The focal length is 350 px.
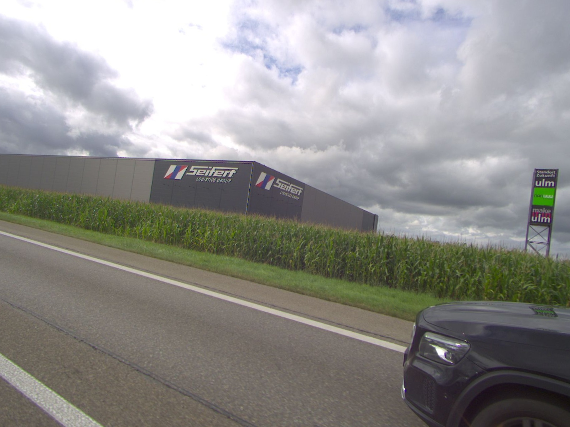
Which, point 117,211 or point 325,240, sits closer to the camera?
point 325,240

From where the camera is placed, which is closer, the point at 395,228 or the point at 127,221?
the point at 395,228

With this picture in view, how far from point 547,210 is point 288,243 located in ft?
259

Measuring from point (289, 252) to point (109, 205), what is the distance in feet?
43.2

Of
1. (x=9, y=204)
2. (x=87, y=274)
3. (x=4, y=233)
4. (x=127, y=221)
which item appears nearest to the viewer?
(x=87, y=274)

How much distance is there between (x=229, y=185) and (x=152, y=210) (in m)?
54.8

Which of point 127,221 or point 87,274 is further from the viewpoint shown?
point 127,221

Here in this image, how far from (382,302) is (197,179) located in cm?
7591

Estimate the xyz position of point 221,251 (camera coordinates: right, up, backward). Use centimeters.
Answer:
(-287, -163, -1565)

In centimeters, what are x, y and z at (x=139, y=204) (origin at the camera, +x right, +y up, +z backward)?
(-864, 54, -2092)

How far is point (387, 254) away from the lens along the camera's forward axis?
12282 mm

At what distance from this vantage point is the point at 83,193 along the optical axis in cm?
2512

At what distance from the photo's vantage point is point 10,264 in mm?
7053

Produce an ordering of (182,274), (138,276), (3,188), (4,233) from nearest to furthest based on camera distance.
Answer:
(138,276) < (182,274) < (4,233) < (3,188)

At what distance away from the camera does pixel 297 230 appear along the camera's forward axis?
14.9 meters

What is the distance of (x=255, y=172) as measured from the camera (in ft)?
240

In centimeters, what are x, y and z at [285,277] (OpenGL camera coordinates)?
(1, -180, -1030)

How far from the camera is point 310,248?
48.3 feet

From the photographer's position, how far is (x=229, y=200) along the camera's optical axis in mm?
74910

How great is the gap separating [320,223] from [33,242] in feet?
37.8

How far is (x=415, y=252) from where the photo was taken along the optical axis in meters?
12.2

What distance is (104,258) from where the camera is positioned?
31.6ft

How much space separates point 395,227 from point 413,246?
3.43 feet
